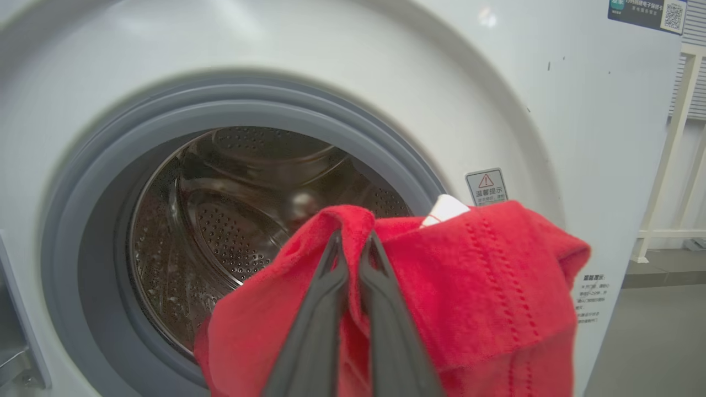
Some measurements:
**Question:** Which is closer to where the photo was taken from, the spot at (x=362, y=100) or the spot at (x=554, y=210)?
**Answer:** The spot at (x=362, y=100).

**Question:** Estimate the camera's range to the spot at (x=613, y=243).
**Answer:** Approx. 187 mm.

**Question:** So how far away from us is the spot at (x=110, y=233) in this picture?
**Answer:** Approx. 213 mm.

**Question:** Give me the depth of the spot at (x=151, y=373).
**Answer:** Approx. 233 mm.

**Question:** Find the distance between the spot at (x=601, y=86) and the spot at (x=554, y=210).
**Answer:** Approx. 85 mm.

